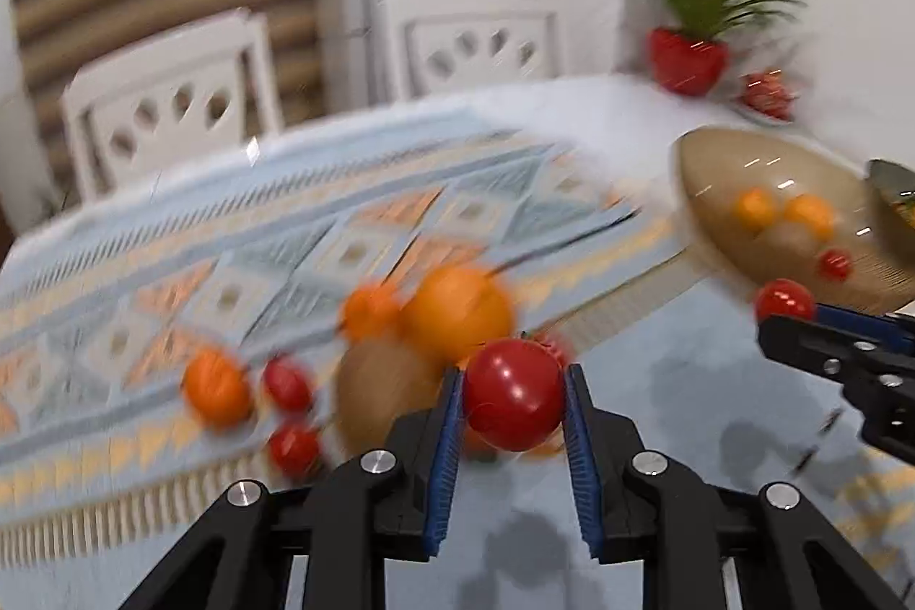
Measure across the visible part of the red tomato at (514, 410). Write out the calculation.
Real span ≈ 3.0 cm
Edges: (514, 338), (514, 450)
Span in pixels = 450 − 338 = 112 px
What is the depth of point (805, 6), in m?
0.562
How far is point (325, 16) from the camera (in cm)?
117.1
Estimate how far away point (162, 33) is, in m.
1.068
